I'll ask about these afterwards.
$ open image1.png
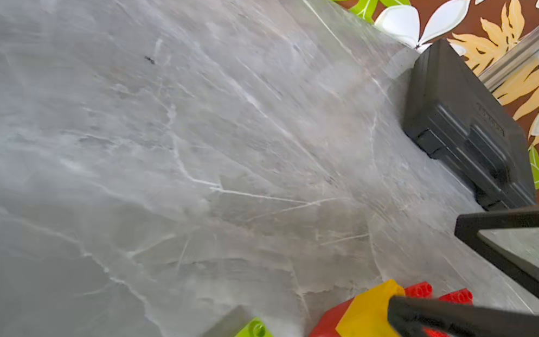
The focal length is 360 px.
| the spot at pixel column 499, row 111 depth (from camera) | 53.3 cm |
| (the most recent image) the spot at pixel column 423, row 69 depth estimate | 51.9 cm |
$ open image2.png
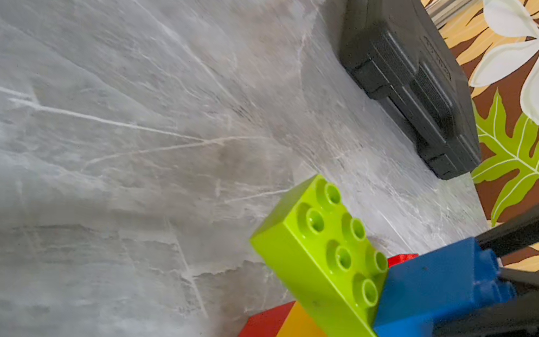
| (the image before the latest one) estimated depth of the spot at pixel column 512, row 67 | 71.0 cm |
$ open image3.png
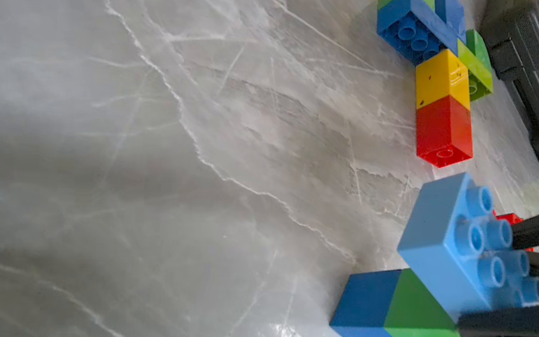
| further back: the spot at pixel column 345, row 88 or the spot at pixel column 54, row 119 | The spot at pixel column 345, row 88 |
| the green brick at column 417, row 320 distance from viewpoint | 14.1 cm |
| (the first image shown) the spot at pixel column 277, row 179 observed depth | 32.2 cm |
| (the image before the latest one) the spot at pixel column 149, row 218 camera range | 19.8 cm |
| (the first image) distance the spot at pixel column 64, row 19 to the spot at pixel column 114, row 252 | 15.9 cm |
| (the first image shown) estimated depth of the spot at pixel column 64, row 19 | 30.2 cm |
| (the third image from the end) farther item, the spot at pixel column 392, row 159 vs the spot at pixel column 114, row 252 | The spot at pixel column 392, row 159 |
